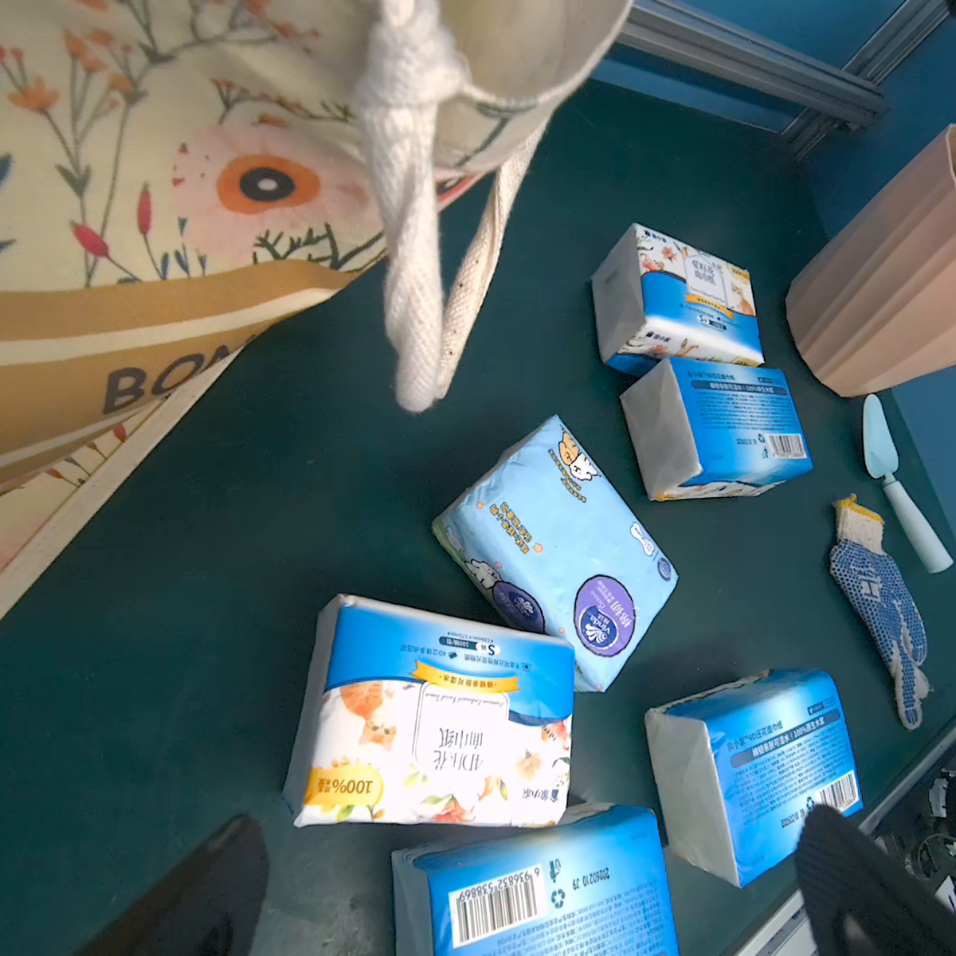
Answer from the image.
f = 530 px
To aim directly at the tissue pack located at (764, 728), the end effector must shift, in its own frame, down.
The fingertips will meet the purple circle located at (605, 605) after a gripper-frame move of 44 millimeters right, 106 millimeters down and 195 millimeters forward.
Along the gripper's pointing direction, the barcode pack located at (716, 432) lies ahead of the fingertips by 308 millimeters.
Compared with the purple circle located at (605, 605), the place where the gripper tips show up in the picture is lower.
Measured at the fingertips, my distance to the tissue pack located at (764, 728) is 295 millimeters.
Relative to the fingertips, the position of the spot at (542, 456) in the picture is higher.
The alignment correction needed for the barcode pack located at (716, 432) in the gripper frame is 136 millimeters right and 45 millimeters down.
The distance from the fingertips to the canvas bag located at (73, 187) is 151 millimeters.
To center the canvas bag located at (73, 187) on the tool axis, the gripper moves 97 millimeters left and 93 millimeters up.
